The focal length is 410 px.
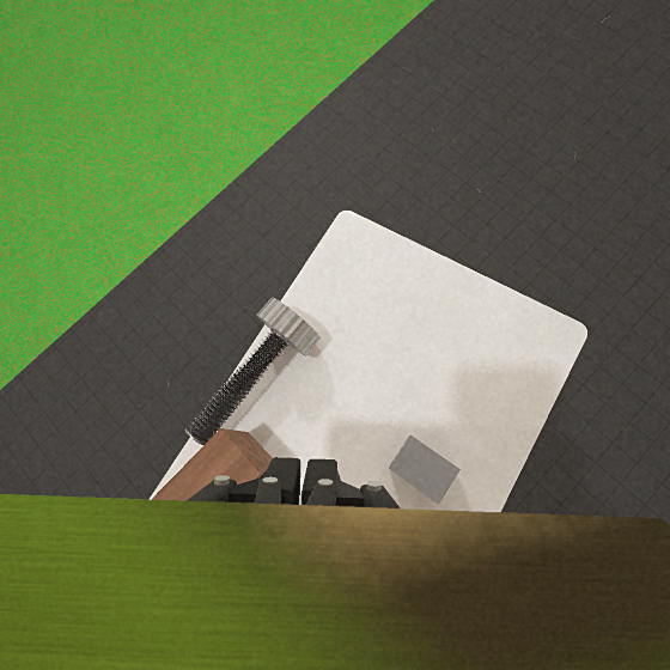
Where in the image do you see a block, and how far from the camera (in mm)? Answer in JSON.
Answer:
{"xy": [424, 469], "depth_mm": 278}

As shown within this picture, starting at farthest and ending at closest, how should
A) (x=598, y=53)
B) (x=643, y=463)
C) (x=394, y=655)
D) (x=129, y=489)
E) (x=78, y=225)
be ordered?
(x=78, y=225) → (x=598, y=53) → (x=129, y=489) → (x=643, y=463) → (x=394, y=655)

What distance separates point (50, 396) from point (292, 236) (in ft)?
0.788

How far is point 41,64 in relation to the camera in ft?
4.729

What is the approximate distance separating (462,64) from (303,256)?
242 millimetres

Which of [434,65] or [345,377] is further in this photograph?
[434,65]

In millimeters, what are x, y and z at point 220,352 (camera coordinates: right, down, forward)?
(-93, 14, 337)

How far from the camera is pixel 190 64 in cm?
137.3

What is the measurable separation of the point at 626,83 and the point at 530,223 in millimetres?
165

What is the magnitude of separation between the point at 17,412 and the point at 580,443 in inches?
17.20

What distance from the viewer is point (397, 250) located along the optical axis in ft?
1.131

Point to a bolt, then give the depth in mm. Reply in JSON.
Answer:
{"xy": [254, 367], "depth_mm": 298}

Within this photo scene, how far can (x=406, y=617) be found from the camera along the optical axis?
48mm

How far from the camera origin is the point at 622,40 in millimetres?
379

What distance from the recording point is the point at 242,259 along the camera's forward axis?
35.7 cm

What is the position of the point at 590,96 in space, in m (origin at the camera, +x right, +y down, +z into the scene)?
(0.226, -0.211, 0.367)

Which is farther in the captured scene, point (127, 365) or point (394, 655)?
point (127, 365)

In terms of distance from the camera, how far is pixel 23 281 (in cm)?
121.1

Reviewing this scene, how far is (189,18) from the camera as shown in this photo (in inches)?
56.29
